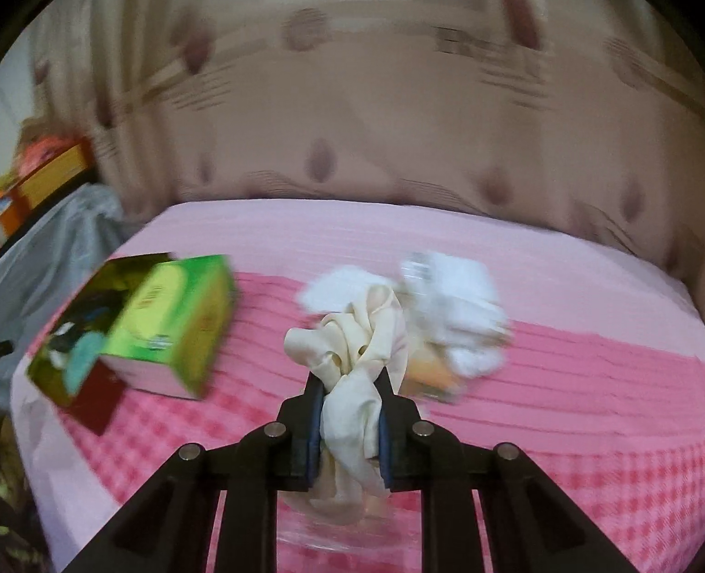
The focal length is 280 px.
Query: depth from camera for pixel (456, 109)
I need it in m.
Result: 0.315
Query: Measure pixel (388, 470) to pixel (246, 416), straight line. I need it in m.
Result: 0.160
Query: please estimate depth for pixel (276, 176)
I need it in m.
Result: 0.479
